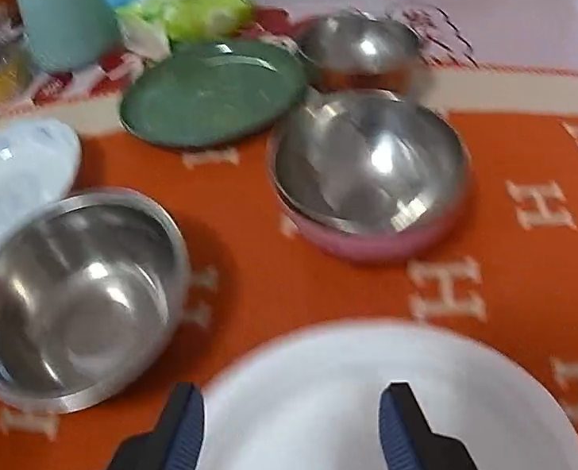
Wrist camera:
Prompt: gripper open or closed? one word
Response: Open

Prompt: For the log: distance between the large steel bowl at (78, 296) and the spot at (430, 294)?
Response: 23.6 centimetres.

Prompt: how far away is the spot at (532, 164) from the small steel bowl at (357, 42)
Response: 19.0 centimetres.

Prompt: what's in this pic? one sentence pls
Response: A gripper is over a table with an orange cloth patterned with white H shapes, holding several metal bowls plus white and green plates or dishes.

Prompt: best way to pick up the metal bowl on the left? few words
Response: Pinch it by the rim

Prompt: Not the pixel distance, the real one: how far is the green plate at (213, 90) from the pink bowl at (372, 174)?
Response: 21.4 centimetres.

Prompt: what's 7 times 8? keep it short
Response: It's 56

